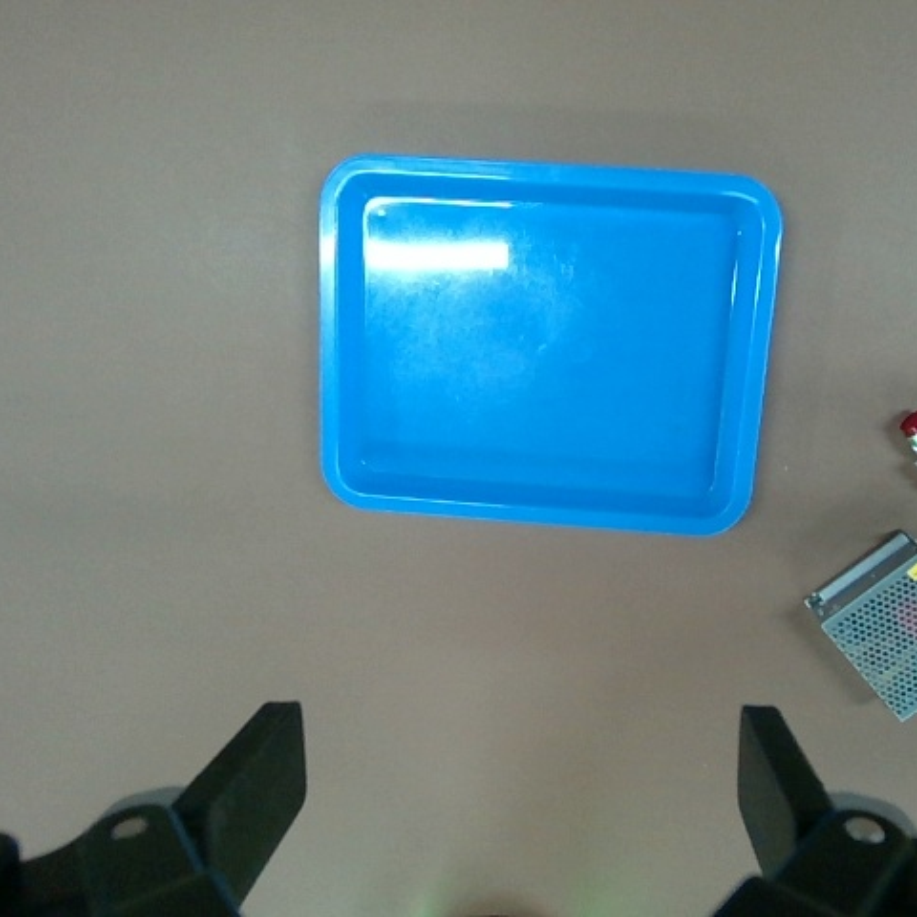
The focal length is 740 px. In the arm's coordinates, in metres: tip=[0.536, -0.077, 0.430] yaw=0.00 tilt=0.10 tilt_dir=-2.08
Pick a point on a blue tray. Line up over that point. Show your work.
Blue tray: pixel (545, 172)
Where the gripper would land: (581, 450)
Offset right in the image: about -0.021 m
Offset up in the image: about 0.203 m
Image right, in the arm's axes = (cos(yaw), sin(yaw)) = (cos(0.00), sin(0.00)) = (1.000, 0.000)
Image up, in the arm's axes = (-sin(yaw), cos(yaw)) = (0.000, 1.000)
Move = offset right * image right + offset up * image up = -0.021 * (1.000, 0.000) + 0.203 * (0.000, 1.000) = (-0.021, 0.203) m
Goal = tip + move = (0.536, -0.077) + (-0.021, 0.203) = (0.515, 0.126) m
Length of the move = sqrt((-0.021)^2 + 0.203^2) = 0.204 m
Already lined up (within 0.02 m)? 0.204 >= 0.02, so no
